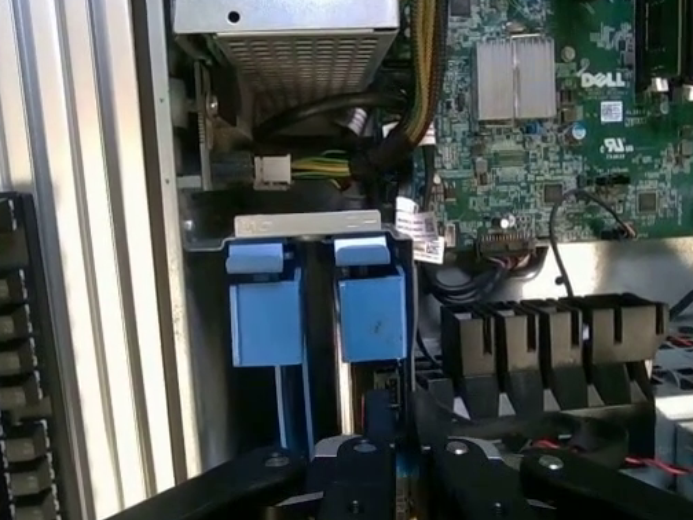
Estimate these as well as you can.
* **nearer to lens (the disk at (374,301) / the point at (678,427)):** The disk at (374,301).
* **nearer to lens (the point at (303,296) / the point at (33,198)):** The point at (303,296).
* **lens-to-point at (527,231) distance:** 312 millimetres.
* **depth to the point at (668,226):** 318 millimetres.
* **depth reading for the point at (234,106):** 190 millimetres.
